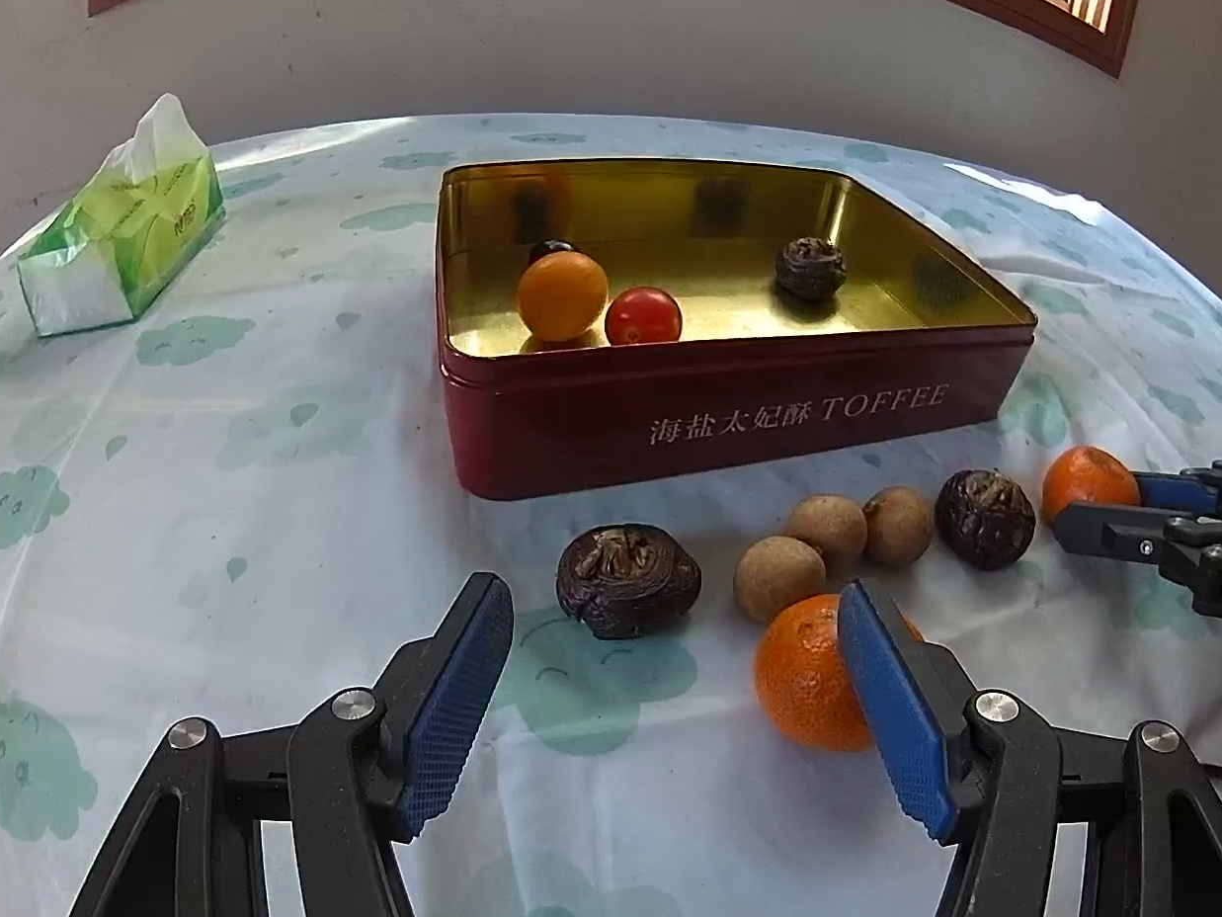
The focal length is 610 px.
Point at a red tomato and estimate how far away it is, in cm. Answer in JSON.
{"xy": [643, 316], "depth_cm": 22.8}
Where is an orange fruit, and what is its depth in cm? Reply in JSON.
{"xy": [562, 294], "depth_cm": 22.9}
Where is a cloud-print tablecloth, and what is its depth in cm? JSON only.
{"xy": [177, 497], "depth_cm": 15.6}
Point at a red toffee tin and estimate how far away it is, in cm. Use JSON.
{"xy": [730, 428], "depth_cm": 19.3}
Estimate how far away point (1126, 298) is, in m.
0.425
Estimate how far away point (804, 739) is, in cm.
11.8
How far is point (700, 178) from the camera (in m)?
0.317
